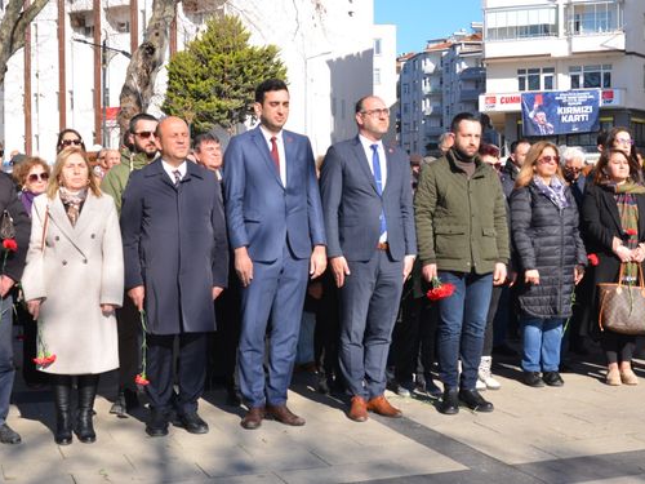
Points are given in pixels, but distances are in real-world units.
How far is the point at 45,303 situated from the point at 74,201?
69 centimetres

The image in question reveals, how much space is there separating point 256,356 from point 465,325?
65.9 inches

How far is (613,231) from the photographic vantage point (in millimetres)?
8870

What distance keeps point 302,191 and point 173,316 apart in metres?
1.26

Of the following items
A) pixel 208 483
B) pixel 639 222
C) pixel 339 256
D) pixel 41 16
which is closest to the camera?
pixel 208 483

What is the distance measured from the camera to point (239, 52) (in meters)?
48.2

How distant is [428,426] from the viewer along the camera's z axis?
7.22 m

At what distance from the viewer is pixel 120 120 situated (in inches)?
521

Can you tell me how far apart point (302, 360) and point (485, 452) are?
3.26 metres

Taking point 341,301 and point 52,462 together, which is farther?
point 341,301

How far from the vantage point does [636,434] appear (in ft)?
23.1

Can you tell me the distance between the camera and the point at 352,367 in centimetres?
750

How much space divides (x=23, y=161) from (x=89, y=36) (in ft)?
167

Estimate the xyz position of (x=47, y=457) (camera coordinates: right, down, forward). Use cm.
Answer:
(-169, 132, 634)

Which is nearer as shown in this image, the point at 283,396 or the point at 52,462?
the point at 52,462

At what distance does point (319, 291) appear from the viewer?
7926mm

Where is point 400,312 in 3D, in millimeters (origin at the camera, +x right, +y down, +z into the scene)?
(657, 597, 8677)

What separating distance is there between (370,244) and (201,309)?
129 centimetres

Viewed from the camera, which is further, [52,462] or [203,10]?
[203,10]

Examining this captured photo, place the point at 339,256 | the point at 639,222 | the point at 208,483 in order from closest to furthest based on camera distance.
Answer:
the point at 208,483
the point at 339,256
the point at 639,222

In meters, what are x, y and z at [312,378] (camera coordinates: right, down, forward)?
(-0.09, 1.23, 9.24)

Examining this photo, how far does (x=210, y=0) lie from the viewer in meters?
15.5

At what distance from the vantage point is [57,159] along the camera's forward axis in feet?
22.6
